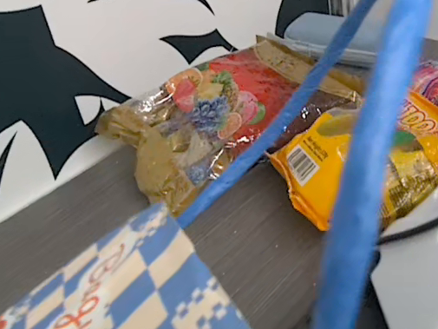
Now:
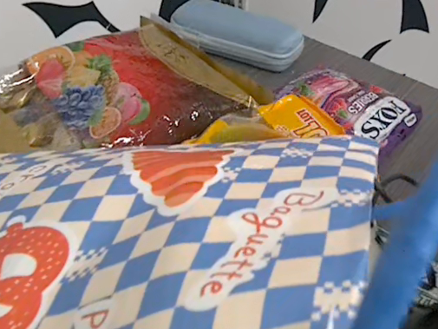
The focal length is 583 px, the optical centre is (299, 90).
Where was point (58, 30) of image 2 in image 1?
[190, 57]
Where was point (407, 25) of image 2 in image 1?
out of view
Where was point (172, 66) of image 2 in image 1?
[283, 73]
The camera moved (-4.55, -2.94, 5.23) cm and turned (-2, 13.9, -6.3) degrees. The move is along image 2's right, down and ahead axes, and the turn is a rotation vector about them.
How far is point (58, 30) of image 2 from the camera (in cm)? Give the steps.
Match in image 1: (190, 57)
Lens distortion: small, but non-square pixels can throw off triangulation
Depth by eye ≈ 69.1 cm
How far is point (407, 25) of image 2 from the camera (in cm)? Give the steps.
Match in image 1: out of view, so can't triangulate
Depth by eye ≈ 81.0 cm
